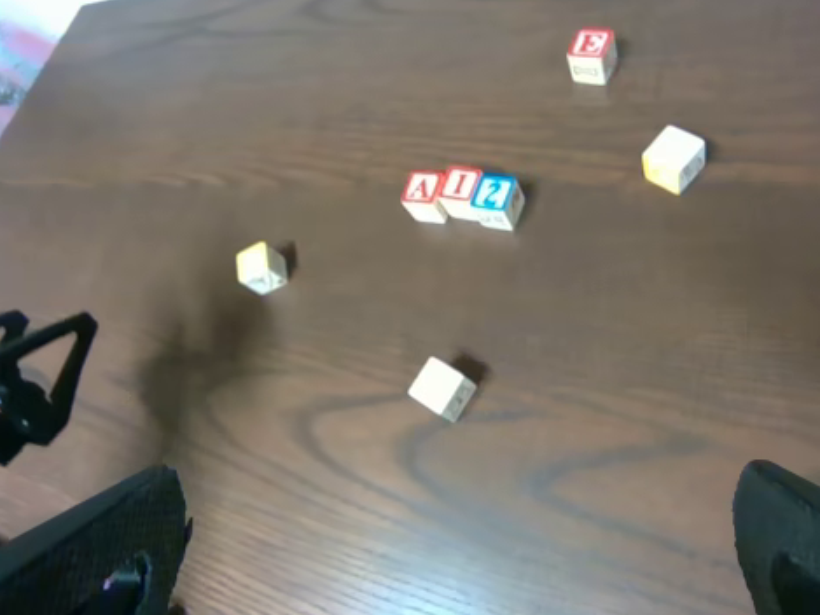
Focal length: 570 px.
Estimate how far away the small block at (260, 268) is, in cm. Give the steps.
True span ≈ 4.2 cm
Edges: (238, 280), (282, 258)
Span in pixels = √((282 − 238)² + (280 − 258)²) = 49 px
Depth = focal length × true span ÷ span in pixels = 570 × 4.2 ÷ 49 = 48.9 cm
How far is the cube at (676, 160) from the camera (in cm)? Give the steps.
True span ≈ 3.8 cm
Edges: (650, 147), (698, 171)
Span in pixels = √((698 − 650)² + (171 − 147)²) = 54 px
Depth = focal length × true span ÷ span in pixels = 570 × 3.8 ÷ 54 = 40.1 cm
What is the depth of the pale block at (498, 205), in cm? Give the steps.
True span ≈ 4.0 cm
Edges: (498, 175), (498, 228)
Span in pixels = 228 − 175 = 53 px
Depth = focal length × true span ÷ span in pixels = 570 × 4.0 ÷ 53 = 43.0 cm
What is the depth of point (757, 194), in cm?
38.6
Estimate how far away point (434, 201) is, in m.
0.449
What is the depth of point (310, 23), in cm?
65.7
